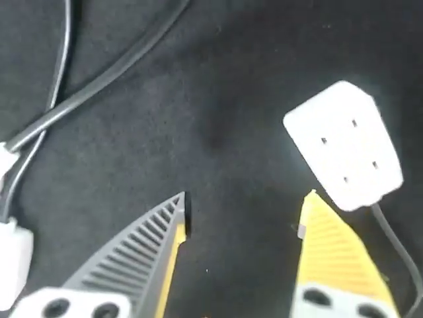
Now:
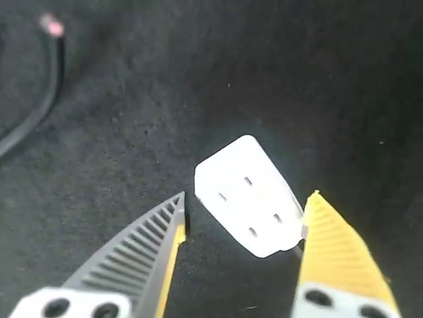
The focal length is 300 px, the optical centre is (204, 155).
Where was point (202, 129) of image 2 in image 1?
[290, 77]
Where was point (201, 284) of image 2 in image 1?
[263, 245]
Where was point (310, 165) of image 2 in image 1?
[393, 117]
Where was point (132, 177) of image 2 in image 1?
[210, 129]
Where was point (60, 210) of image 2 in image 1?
[132, 164]
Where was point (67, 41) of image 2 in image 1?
out of view
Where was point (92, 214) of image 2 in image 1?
[163, 169]
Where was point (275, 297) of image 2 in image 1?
hidden
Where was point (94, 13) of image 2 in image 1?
out of view
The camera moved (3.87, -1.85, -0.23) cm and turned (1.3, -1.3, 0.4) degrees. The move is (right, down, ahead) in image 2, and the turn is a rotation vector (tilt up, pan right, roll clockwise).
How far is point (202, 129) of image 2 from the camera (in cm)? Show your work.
Same point in image 1: (290, 77)
Lens distortion: small
Corrected for the turn = (290, 77) rotated by (-1.3, 1.3, -0.4) degrees = (296, 83)
Parallax in x = 296 - 202 = 94 px
Pixels from centre = 296 - 204 = 92 px
Depth = (focal length * move right - pixels from centre * move ahead) / parallax = (300 * 3.87 - 92 * (-0.23)) / 94 = (1161 - (-21.16)) / 94 = 1182.16 / 94 = 12.6 cm
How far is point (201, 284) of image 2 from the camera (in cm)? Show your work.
Same point in image 1: (263, 245)
Lens distortion: small
Corrected for the turn = (263, 245) rotated by (-1.3, 1.3, -0.4) degrees = (271, 252)
Parallax in x = 271 - 201 = 70 px
Pixels from centre = 271 - 204 = 67 px
Depth = (focal length * move right - pixels from centre * move ahead) / parallax = (300 * 3.87 - 67 * (-0.23)) / 70 = (1161 - (-15.41)) / 70 = 1176.41 / 70 = 16.8 cm
